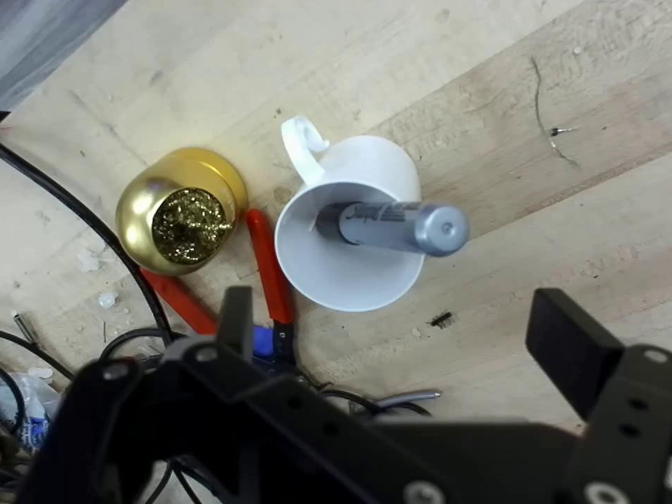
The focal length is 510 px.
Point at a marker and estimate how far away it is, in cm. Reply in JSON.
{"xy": [398, 225], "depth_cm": 19.9}
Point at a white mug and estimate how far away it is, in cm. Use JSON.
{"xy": [351, 280], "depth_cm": 26.4}
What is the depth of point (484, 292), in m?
0.342
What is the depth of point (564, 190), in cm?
29.8
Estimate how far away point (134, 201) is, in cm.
28.4
